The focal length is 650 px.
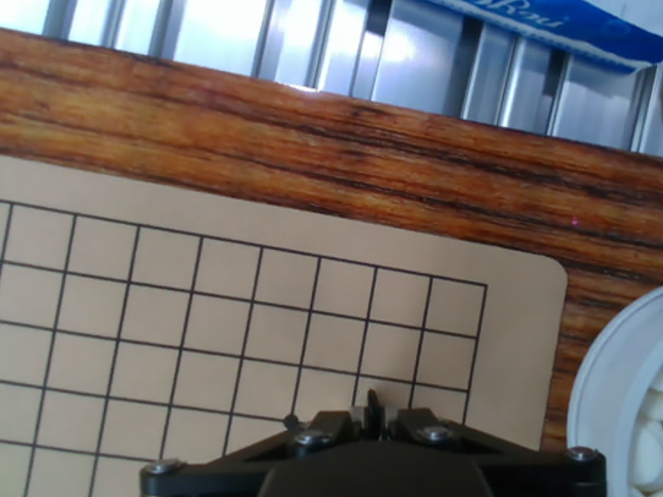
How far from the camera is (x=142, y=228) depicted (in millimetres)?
260

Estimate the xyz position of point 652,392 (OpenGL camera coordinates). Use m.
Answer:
(0.116, -0.052, -0.230)

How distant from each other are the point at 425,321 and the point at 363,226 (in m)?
0.047

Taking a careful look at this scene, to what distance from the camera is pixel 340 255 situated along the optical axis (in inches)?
10.39

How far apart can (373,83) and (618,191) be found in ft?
0.375

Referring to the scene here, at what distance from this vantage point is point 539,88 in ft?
0.887

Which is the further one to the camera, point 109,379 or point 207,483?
point 109,379

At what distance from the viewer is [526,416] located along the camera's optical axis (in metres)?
0.269

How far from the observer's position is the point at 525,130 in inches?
10.62

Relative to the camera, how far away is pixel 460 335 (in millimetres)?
268

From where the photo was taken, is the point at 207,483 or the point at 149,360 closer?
the point at 207,483

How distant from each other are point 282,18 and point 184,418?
163mm

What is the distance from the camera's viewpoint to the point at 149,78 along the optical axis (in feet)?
0.850

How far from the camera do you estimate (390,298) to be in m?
0.266

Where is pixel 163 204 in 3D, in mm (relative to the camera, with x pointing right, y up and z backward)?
(-65, 17, -260)

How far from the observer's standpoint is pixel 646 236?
272mm

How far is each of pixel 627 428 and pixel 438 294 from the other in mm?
86

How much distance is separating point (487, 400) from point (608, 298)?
0.223 feet

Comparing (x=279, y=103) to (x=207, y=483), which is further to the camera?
(x=279, y=103)

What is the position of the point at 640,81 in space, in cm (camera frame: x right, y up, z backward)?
(13.3, 7.2, -27.2)

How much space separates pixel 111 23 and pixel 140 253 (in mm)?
90
